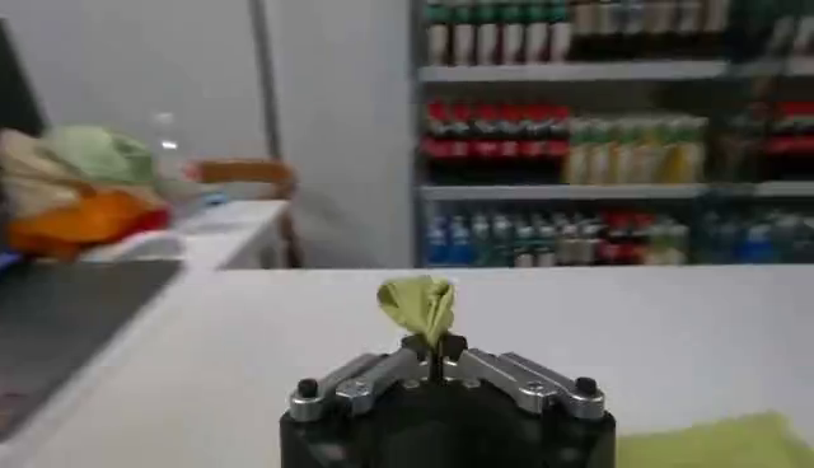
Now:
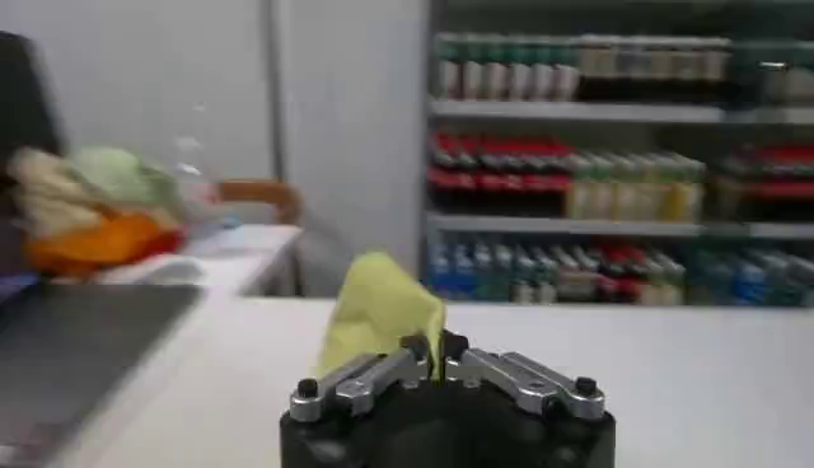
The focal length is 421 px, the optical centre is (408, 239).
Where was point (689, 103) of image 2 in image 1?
[691, 58]
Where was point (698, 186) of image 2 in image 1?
[701, 145]
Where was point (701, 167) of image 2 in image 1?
[703, 125]
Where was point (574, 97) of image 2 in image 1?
[569, 57]
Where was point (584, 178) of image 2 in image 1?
[582, 142]
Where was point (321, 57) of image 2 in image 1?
[309, 29]
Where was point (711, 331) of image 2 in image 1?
[703, 287]
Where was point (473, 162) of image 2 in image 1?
[467, 130]
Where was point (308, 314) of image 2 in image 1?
[295, 286]
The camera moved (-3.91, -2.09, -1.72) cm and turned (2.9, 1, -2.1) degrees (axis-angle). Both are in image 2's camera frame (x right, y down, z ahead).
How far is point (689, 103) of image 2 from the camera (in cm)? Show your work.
Same point in image 1: (691, 58)
Lens distortion: small
Without the rotation = (691, 58) rotated by (-2.9, -1, 2.1) degrees = (681, 95)
Disparity in x = 681 - 689 = -8 px, too small to triangulate
Estimated depth ≈ 131.1 cm
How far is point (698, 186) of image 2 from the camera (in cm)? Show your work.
Same point in image 1: (701, 145)
Lens distortion: small
Without the rotation = (701, 145) rotated by (-2.9, -1, 2.1) degrees = (690, 178)
Disparity in x = 690 - 698 = -8 px, too small to triangulate
Estimated depth ≈ 135.3 cm
